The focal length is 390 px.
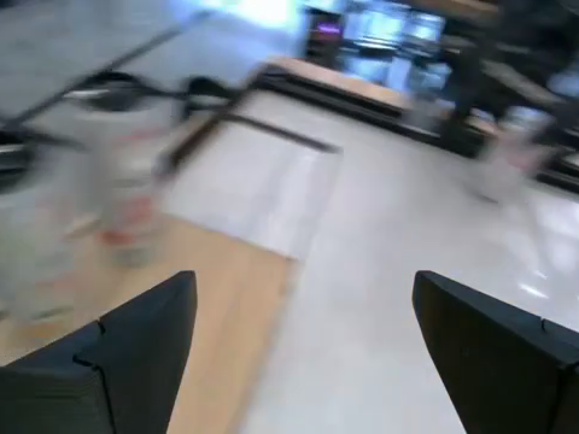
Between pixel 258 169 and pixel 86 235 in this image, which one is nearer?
pixel 86 235

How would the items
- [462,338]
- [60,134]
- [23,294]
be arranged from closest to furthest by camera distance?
1. [462,338]
2. [23,294]
3. [60,134]

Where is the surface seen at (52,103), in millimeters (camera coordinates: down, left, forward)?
(-595, 1237, 1970)

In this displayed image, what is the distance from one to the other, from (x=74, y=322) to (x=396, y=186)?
50.2cm

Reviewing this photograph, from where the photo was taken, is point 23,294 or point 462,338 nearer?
point 462,338

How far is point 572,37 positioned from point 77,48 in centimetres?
277.3

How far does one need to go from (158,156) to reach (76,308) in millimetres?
123

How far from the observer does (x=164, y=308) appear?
0.08 m

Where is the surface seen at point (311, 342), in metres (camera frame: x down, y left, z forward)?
(0.126, -0.022, 0.389)

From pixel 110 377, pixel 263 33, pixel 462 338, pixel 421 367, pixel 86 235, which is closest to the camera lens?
pixel 110 377

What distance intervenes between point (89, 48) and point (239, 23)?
1.26 meters

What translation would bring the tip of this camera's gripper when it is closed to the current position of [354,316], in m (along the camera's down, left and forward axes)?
(0.088, -0.065, 0.317)

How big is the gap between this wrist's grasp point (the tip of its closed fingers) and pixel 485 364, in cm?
4.7

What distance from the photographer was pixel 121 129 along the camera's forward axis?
9.83 inches

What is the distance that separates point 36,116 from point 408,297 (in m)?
2.03

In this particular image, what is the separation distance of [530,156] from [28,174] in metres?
0.60

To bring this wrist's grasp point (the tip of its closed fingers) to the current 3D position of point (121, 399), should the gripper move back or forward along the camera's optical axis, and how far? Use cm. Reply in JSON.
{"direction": "back", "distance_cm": 4.6}

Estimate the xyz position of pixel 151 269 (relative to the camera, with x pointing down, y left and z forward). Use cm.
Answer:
(4.8, 12.5, 34.8)

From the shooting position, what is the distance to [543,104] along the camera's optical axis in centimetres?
40.5

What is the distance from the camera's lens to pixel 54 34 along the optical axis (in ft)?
8.23

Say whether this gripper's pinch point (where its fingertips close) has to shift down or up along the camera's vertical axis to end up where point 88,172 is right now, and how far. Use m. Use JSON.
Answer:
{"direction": "up", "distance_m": 0.053}

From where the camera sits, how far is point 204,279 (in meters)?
0.35

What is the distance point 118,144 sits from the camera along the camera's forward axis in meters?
0.26

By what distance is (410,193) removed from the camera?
0.63 meters

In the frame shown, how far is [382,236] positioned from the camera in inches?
21.12

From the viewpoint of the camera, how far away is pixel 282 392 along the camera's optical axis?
0.34 meters

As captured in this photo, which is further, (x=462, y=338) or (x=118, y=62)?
(x=118, y=62)
